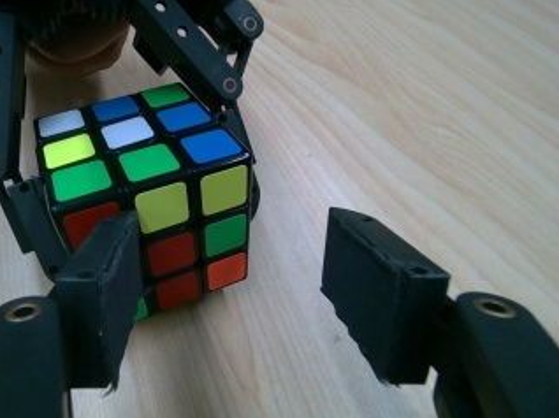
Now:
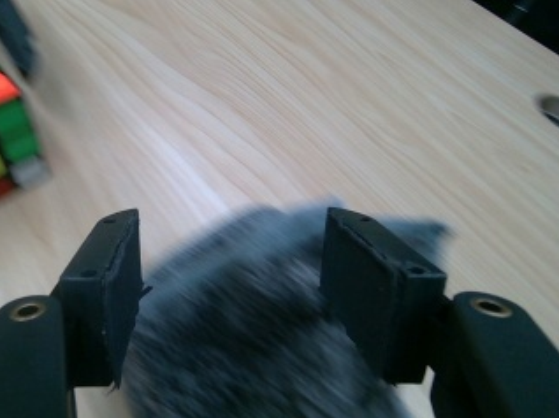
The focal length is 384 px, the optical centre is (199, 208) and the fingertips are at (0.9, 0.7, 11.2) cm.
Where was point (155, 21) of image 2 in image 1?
[366, 83]
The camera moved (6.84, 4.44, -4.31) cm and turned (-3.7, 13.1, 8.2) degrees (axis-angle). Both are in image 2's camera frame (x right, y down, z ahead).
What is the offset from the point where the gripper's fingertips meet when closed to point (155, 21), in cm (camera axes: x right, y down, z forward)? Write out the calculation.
In image 1: (366, 83)
Lens distortion: small
Without the rotation = (366, 83) rotated by (3.7, -13.1, -8.2) degrees = (253, 48)
Parallax in x = 253 - 155 = 98 px
Pixels from centre = 253 - 199 = 54 px
Depth = (focal length * move right - pixels from centre * move ahead) / parallax = (384 * 6.84 - 54 * (-4.31)) / 98 = (2626.56 - (-232.74)) / 98 = 2859.3 / 98 = 29.2 cm
Right of the camera = (x - centre x) * depth / focal length = (155 - 199) * 29.2 / 384 = -3.3 cm
Down from the camera = (y - centre y) * depth / focal length = (21 - 208) * 29.2 / 384 = -14.2 cm
From the fingertips = (right, down, depth) - fingertips = (-3.3, -14.2, 29.2) - (0.9, 0.7, 11.2) = (-4.2, -14.9, 18.0) cm
If I closed now, would that point be between the fingertips? no
